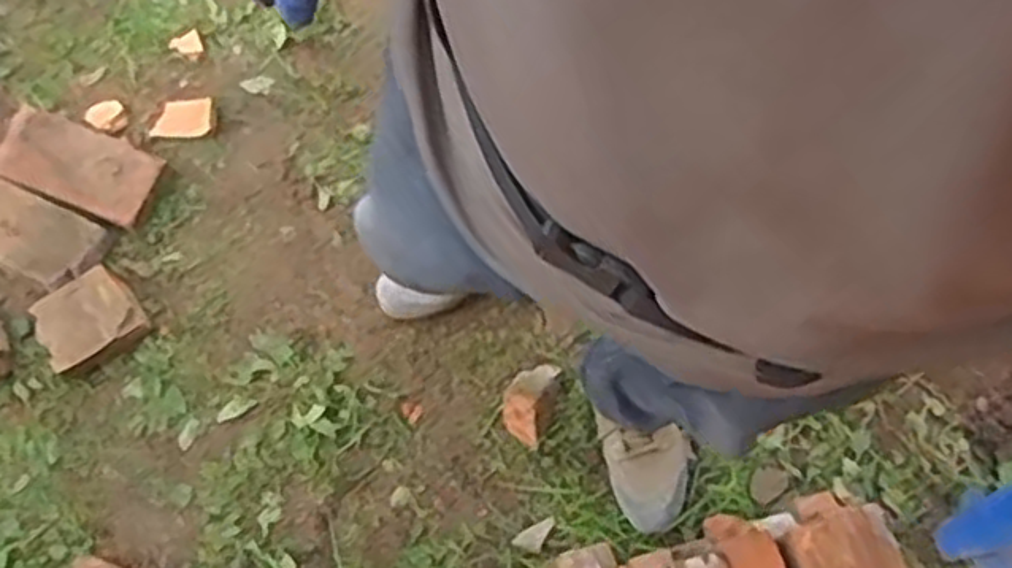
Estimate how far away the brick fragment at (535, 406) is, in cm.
144.8
